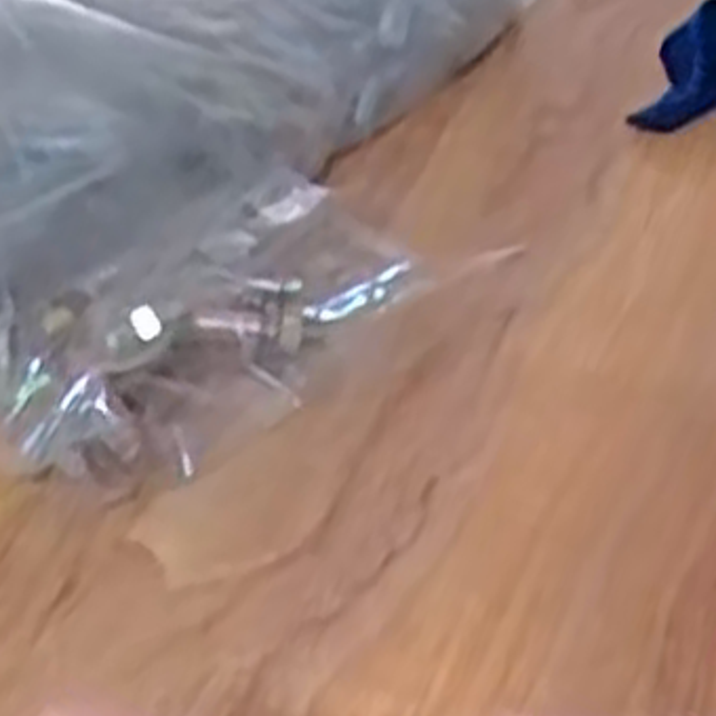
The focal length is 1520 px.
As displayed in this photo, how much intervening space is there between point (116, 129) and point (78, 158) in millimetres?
17

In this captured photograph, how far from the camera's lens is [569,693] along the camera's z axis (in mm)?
394

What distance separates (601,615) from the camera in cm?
40.8

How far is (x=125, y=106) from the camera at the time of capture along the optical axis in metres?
0.533

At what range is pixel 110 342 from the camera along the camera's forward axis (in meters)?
0.484

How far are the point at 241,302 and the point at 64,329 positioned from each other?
60 millimetres

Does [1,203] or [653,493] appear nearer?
[653,493]

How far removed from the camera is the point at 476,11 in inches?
26.82

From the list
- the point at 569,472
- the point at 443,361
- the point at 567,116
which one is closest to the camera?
the point at 569,472

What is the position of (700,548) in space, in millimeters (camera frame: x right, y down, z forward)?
(93, 51, 422)

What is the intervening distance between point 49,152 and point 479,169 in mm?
177

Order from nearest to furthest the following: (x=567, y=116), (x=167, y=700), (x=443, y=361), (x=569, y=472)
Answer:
(x=167, y=700) → (x=569, y=472) → (x=443, y=361) → (x=567, y=116)

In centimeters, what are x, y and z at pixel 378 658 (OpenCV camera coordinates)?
(0.5, 7.6, 40.5)

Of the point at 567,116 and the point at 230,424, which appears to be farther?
the point at 567,116

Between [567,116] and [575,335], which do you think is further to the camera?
[567,116]

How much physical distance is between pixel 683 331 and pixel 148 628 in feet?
0.656

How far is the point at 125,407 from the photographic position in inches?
18.39

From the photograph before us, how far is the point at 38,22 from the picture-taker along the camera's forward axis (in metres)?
0.548

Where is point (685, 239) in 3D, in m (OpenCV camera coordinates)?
(0.118, -0.043, 0.550)

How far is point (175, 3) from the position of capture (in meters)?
0.590

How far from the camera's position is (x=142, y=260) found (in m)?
0.524

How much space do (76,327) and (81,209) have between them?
0.053 metres

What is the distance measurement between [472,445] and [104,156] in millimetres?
164
